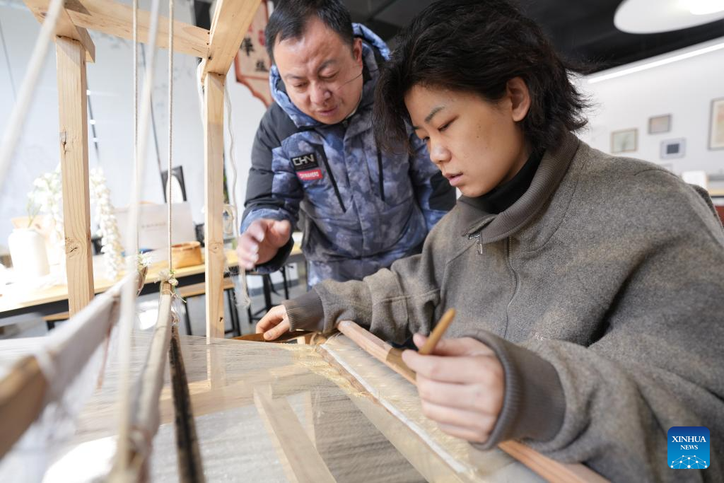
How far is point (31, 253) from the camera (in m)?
1.926
